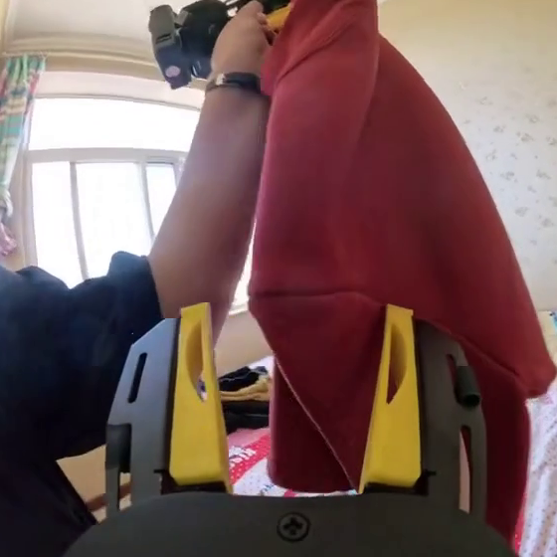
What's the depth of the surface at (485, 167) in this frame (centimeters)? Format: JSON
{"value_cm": 149}
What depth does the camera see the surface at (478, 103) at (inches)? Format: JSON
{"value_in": 55}
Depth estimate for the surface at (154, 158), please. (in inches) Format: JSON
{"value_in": 93}
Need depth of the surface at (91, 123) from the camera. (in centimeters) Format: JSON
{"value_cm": 202}
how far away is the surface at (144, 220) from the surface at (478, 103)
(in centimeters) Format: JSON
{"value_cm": 270}
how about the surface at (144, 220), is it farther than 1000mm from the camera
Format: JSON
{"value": true}
